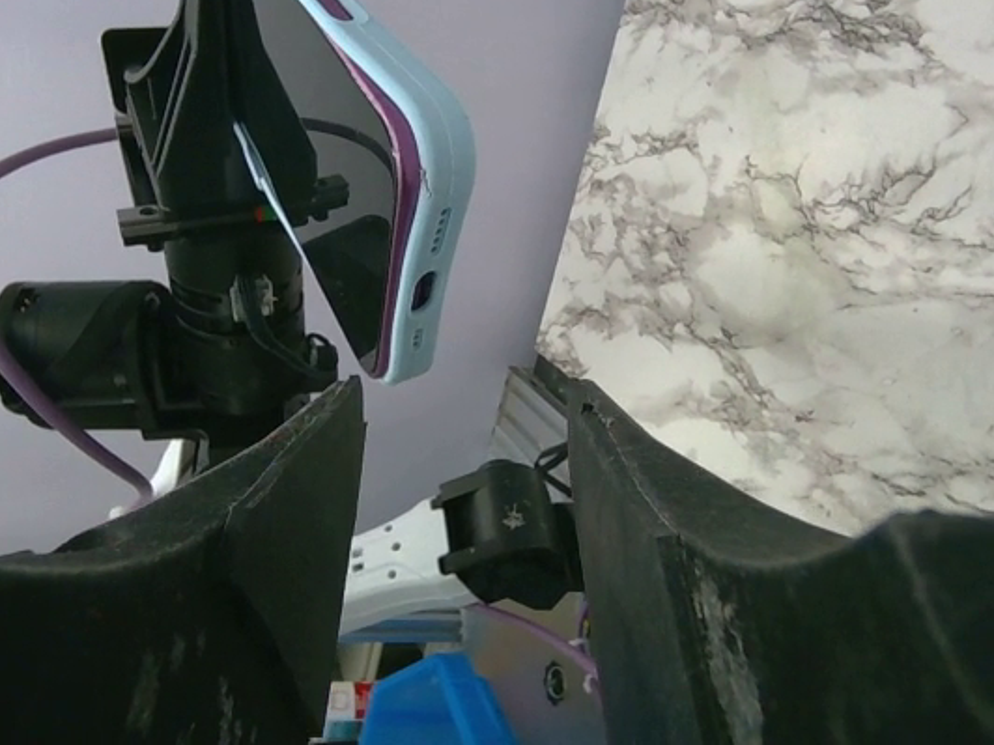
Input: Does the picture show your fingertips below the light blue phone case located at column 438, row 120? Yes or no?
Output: yes
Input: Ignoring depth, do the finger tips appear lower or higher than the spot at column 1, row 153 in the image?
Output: lower
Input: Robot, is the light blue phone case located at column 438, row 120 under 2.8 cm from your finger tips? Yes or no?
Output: no
